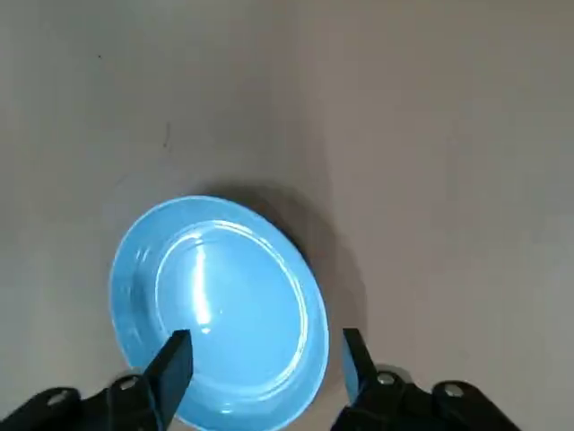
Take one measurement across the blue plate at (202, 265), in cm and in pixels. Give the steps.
True size: about 19.8 cm
Opposite edges: (134, 224), (306, 406)
Size in pixels = sqrt((306 - 134)^2 + (406 - 224)^2) = 250 px
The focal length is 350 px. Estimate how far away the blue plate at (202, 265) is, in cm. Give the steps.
Depth = focal length * true size / size in pixels = 350 * 19.8 / 250 = 27.7 cm
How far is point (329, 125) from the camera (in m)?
0.241
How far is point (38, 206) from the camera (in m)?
0.355
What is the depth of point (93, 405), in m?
0.101
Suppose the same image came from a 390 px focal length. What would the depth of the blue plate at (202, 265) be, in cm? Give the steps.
Depth = focal length * true size / size in pixels = 390 * 19.8 / 250 = 30.9 cm
